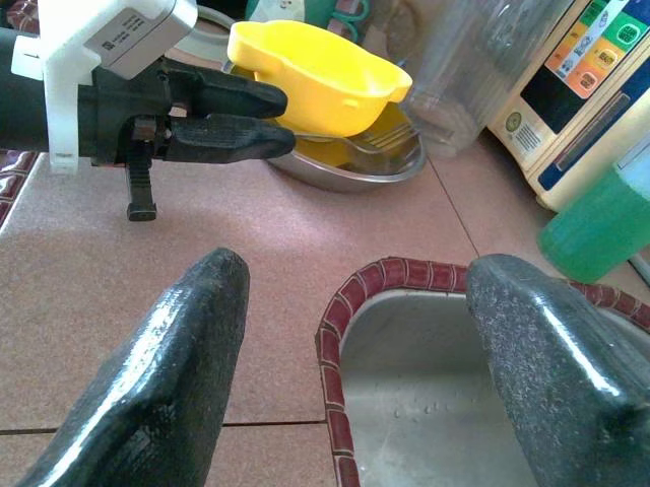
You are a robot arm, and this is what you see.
The scene depth at the spot at column 219, row 98 is 0.235 meters.
From the viewpoint of this photo, the spot at column 406, row 457 is 0.340 meters away.
Depth-wise, the spot at column 372, row 38 exceeds the spot at column 328, row 93 by 0.126 meters.
